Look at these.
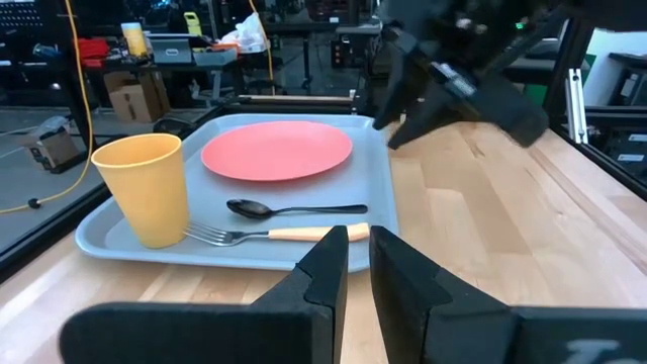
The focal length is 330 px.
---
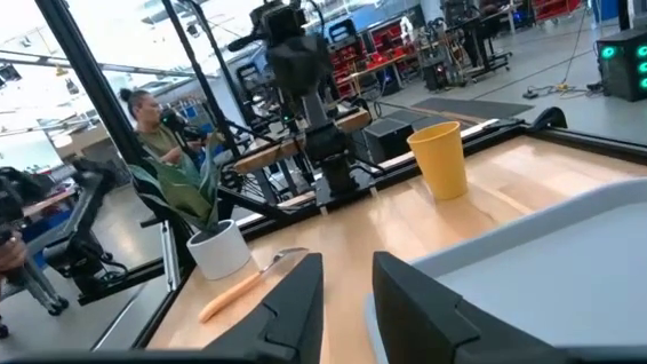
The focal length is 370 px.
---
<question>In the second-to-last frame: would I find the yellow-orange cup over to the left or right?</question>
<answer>left</answer>
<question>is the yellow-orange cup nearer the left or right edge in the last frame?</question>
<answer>right</answer>
